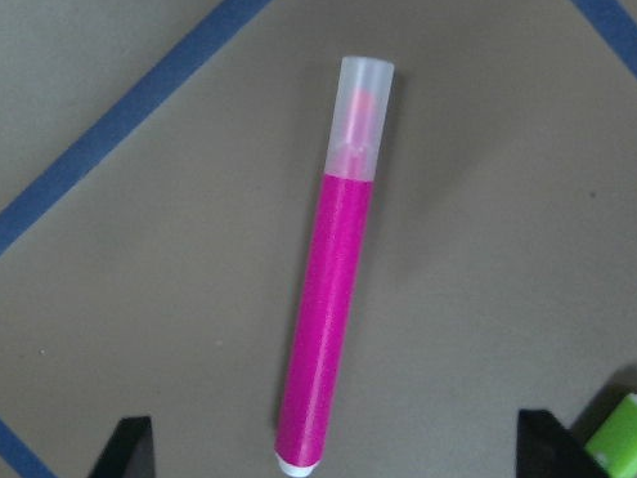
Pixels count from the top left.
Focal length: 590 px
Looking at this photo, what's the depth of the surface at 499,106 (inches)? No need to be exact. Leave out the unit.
7
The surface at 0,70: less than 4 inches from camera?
No.
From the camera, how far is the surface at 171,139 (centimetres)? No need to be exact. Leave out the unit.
19
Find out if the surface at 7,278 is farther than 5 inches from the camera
Yes.
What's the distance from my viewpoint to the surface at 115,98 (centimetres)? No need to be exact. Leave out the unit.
18
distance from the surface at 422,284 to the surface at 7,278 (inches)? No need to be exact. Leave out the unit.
5
